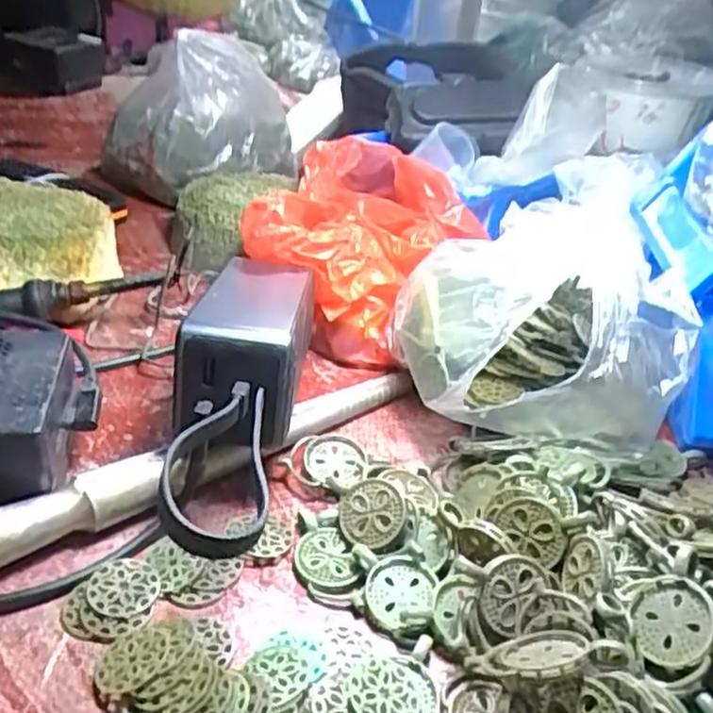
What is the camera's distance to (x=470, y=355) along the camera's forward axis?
0.337m

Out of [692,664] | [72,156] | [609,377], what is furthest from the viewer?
[72,156]

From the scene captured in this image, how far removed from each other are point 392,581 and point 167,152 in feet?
1.168

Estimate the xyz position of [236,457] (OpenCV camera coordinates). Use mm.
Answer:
(-53, 45, 328)

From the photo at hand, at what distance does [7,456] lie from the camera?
0.932 feet

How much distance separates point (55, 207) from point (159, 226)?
0.384ft

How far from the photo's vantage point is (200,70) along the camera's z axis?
1.688 ft

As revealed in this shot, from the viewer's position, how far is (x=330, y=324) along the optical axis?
1.352 ft

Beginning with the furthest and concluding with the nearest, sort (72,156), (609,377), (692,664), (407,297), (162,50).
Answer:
1. (162,50)
2. (72,156)
3. (407,297)
4. (609,377)
5. (692,664)

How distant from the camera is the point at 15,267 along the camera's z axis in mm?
406

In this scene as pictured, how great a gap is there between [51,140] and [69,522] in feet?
1.545

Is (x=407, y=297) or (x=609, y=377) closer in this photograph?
(x=609, y=377)

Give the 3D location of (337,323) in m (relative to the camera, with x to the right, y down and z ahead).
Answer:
(-0.011, -0.018, 0.411)

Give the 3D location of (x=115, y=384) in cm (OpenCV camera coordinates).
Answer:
(-12.6, 1.5, 38.6)

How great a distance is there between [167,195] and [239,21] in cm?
44.6

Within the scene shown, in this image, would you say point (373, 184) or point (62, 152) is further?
point (62, 152)

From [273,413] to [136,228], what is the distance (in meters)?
0.279

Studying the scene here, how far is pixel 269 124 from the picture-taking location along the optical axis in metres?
0.560

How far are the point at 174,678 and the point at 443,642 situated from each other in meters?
0.097

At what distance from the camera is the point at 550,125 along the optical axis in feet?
1.473

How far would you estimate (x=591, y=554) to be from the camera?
27.0 centimetres

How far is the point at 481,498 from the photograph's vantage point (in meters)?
0.325
